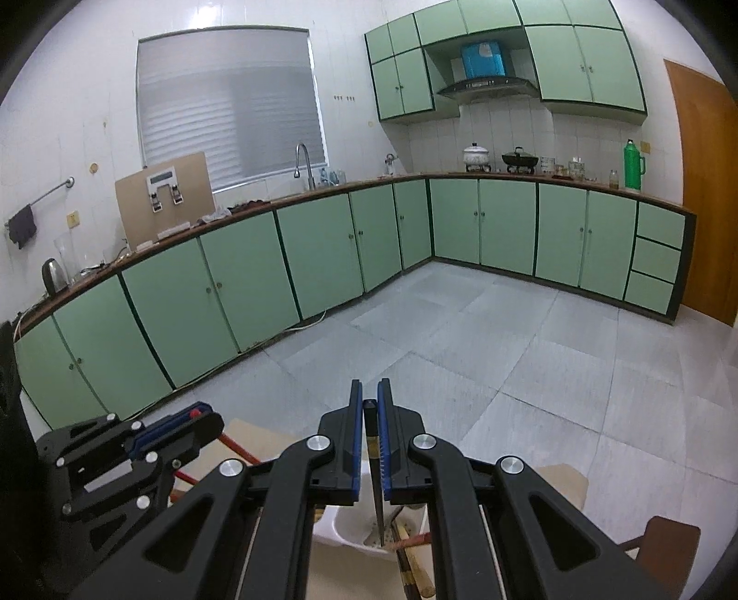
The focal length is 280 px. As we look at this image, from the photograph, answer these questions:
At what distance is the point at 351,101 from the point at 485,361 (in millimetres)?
2356

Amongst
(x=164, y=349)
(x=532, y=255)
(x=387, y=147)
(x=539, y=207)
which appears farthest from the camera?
(x=387, y=147)

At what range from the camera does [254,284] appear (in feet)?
4.639

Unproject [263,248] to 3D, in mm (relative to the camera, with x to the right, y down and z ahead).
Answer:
(-557, -345, 1391)

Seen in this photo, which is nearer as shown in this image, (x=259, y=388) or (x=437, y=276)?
(x=259, y=388)

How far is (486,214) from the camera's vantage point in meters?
1.912

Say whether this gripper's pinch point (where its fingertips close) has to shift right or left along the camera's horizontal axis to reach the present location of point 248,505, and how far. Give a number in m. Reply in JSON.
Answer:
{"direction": "left", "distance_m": 0.035}

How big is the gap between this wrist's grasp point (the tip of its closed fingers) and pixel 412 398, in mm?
1045

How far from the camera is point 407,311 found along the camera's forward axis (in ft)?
5.738

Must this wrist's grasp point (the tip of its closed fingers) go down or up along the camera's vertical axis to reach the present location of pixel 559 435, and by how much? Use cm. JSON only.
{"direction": "down", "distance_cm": 40.4}

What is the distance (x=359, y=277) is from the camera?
6.187ft

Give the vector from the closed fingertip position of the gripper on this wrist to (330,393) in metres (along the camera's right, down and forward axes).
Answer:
(-0.168, 0.311, 1.068)

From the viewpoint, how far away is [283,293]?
1559 mm

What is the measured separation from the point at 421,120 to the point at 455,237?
51.38 inches

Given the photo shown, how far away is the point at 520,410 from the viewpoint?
94.6 cm

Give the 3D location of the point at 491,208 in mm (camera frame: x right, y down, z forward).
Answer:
(901, -779, 1857)

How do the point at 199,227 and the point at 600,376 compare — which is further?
the point at 199,227

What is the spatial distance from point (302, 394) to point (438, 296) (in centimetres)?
112.5

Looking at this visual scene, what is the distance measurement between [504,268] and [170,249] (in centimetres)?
218.9

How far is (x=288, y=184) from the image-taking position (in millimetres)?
1888

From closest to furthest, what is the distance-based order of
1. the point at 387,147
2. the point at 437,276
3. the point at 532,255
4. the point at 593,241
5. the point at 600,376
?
the point at 600,376 → the point at 593,241 → the point at 532,255 → the point at 437,276 → the point at 387,147

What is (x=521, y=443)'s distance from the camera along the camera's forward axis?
2.676 feet

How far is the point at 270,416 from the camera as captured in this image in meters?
1.110

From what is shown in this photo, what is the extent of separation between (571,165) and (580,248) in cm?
57.1

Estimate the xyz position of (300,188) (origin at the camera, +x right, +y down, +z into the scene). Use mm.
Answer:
(-520, -961, 1966)

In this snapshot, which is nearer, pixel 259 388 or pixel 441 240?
pixel 259 388

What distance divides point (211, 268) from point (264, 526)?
142.7cm
